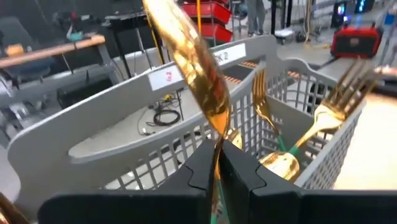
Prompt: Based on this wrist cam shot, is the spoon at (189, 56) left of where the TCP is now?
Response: yep

